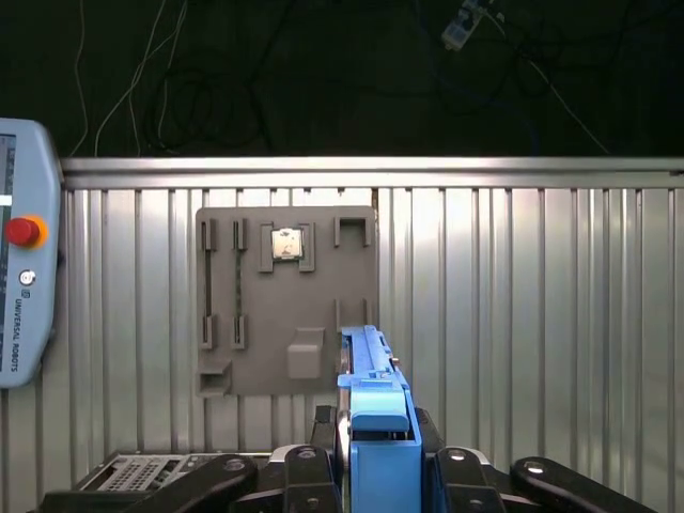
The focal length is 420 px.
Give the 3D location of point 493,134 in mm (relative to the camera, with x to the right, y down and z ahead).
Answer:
(479, -406, 1336)

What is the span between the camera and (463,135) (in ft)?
4.377

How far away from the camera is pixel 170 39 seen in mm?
1331

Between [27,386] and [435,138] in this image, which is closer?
[27,386]

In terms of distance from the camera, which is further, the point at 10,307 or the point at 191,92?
the point at 191,92

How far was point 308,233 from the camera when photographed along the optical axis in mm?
481

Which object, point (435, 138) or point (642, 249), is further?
point (435, 138)

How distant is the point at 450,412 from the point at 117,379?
0.397m

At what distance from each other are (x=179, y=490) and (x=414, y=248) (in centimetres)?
42.8

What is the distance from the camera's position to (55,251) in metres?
0.463

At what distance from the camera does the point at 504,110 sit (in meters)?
1.334

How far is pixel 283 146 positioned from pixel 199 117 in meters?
0.285

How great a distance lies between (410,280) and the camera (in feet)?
1.640

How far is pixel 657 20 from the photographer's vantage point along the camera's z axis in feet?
4.385

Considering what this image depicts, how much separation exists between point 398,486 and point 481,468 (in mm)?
28

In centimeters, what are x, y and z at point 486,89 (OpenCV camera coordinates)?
(45.9, -54.8, 133.1)

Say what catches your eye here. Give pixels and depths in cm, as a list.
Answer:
- teach pendant [22,278]: 45.7 cm
- disk [372,412]: 12.9 cm
- grey fixture plate [289,304]: 48.8 cm

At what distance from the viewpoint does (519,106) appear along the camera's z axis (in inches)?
52.55
